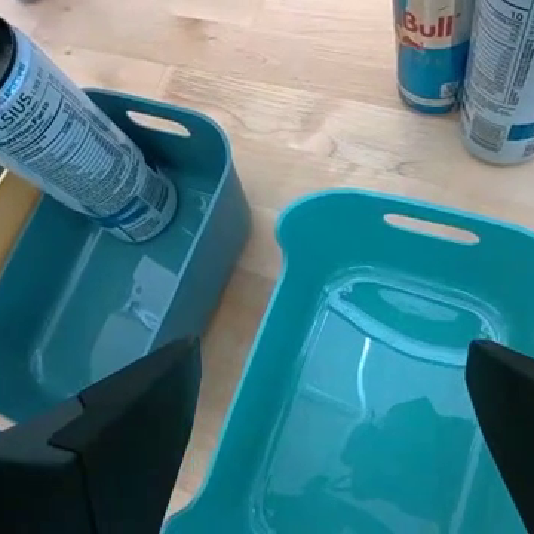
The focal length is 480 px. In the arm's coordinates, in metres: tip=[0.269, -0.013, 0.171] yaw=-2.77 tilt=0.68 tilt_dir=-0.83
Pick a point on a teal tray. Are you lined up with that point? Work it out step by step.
Teal tray: pixel (353, 454)
Going straight down, the gripper lands at: (399, 382)
Gap right in the picture ≈ -0.027 m
Gap up in the picture ≈ -0.040 m
Picture right, in the arm's axes = (cos(yaw), sin(yaw)) = (cos(-2.77), sin(-2.77)) = (-0.932, -0.363)
Picture up, in the arm's axes = (-sin(yaw), cos(yaw)) = (0.363, -0.932)
Move = gap right × picture right + gap up × picture up = -0.027 × (-0.932, -0.363) + (-0.040) × (0.363, -0.932) = (0.011, 0.047) m
New position = tip + move = (0.269, -0.013) + (0.011, 0.047) = (0.280, 0.034) m
Length of the move = √(0.011² + 0.047²) = 0.048 m
Lined up (within 0.02 m)? 0.048 ≥ 0.02, so no
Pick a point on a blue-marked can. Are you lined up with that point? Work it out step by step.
Blue-marked can: pixel (432, 21)
Going straight down, the gripper lands at: (399, 382)
Gap right in the picture ≈ 0.033 m
Gap up in the picture ≈ 0.177 m
Picture right, in the arm's axes = (cos(yaw), sin(yaw)) = (cos(-2.77), sin(-2.77)) = (-0.932, -0.363)
Picture up, in the arm's axes = (-sin(yaw), cos(yaw)) = (0.363, -0.932)
Move = gap right × picture right + gap up × picture up = 0.033 × (-0.932, -0.363) + 0.177 × (0.363, -0.932) = (0.033, -0.177) m
New position = tip + move = (0.269, -0.013) + (0.033, -0.177) = (0.302, -0.190) m
Length of the move = √(0.033² + (-0.177)²) = 0.180 m
Lined up (within 0.02 m)? 0.180 ≥ 0.02, so no
